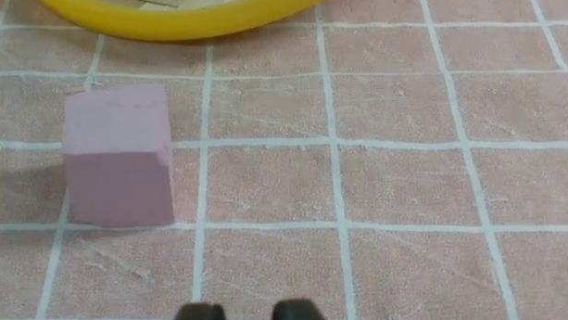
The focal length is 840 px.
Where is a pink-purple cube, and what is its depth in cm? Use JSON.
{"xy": [115, 117], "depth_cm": 28.1}
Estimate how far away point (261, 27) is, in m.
0.376
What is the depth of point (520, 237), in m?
0.281
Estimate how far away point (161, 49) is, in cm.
36.8
